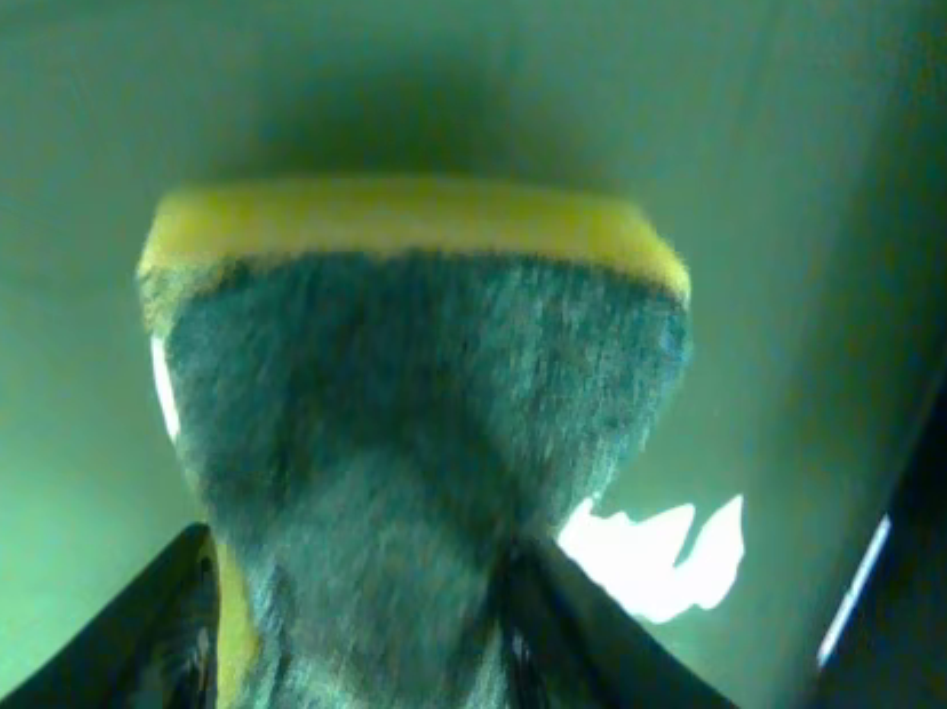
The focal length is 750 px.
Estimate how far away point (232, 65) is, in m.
0.09
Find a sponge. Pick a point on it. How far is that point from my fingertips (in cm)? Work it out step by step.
Where the fingertips would meet: at (358, 562), depth ≈ 9.5 cm
Sponge: at (417, 328), depth ≈ 7.1 cm
Ahead = object depth − fingertip depth = 7.1 − 9.5 = -2.4 cm
Right of the fingertips ≈ 0.6 cm
Down from the fingertips ≈ -3.1 cm
Distance = √(ahead² + right² + down²) = √((-2.4)² + 0.6² + (-3.1)²) = 4.0 cm
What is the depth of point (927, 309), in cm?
9.7
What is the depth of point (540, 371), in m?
0.07
